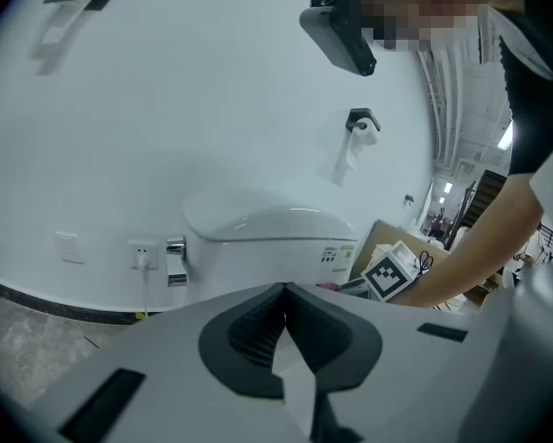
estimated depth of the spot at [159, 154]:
29.9 centimetres
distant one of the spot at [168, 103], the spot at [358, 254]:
the spot at [358, 254]
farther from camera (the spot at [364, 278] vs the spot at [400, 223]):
the spot at [400, 223]
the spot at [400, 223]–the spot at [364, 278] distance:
245.4 centimetres
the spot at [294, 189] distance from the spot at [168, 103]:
48.1 centimetres
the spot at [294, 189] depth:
56.6 centimetres
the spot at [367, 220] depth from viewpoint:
107.8 centimetres
